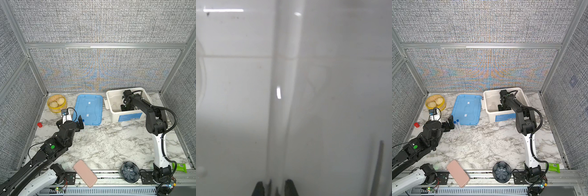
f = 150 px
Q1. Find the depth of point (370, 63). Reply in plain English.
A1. The depth of point (370, 63) is 8.6 cm.

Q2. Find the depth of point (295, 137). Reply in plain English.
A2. The depth of point (295, 137) is 9.0 cm.

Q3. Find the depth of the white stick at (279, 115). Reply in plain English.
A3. The depth of the white stick at (279, 115) is 8.7 cm.

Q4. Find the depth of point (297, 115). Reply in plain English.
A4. The depth of point (297, 115) is 8.8 cm.

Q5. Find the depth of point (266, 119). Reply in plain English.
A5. The depth of point (266, 119) is 8.7 cm.

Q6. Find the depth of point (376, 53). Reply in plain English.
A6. The depth of point (376, 53) is 8.5 cm.

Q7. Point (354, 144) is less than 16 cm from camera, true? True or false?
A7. True

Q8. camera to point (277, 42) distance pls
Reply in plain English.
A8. The camera's distance to point (277, 42) comes out to 7.9 cm.

